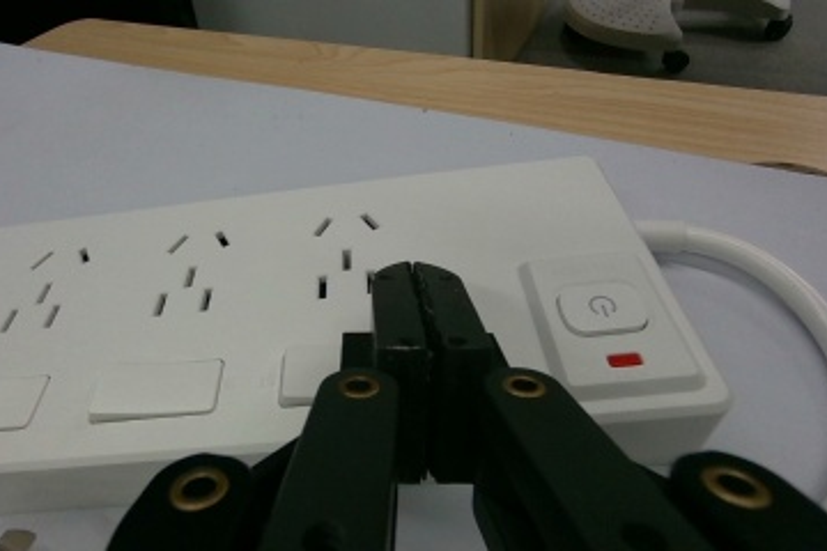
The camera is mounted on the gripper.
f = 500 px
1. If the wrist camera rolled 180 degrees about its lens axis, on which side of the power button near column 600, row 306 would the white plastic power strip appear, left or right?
right
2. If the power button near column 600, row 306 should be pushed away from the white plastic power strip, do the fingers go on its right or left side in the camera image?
left
